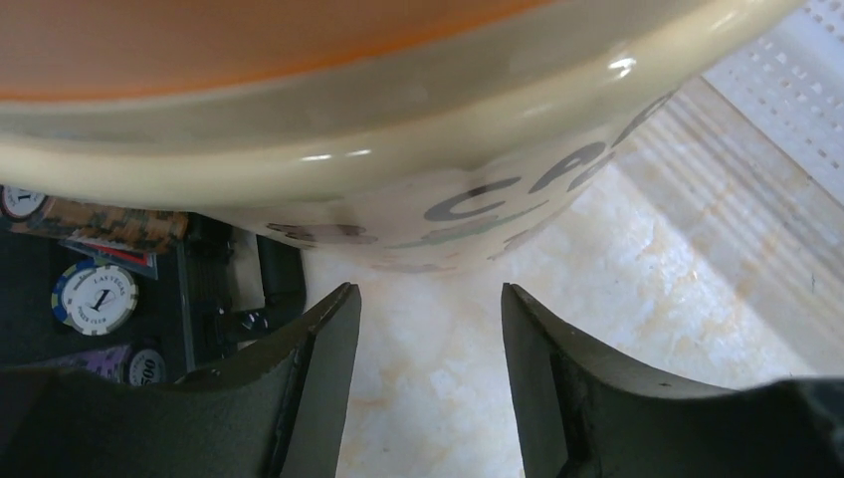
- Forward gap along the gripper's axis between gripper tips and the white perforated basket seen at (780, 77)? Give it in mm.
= 182
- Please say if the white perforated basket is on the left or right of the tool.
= right
